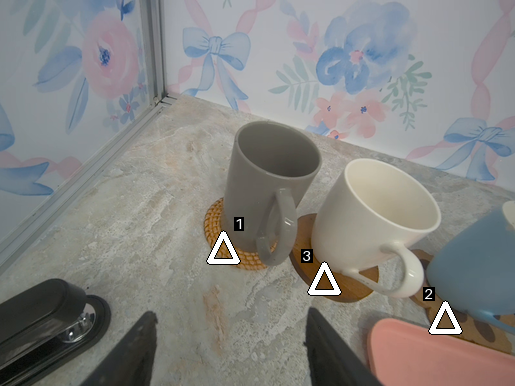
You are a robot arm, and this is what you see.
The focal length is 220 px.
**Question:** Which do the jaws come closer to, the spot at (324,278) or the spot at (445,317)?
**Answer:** the spot at (324,278)

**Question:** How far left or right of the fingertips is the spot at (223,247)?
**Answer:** left by 0.5 centimeters

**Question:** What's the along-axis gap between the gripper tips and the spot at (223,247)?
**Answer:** 13.4 centimeters

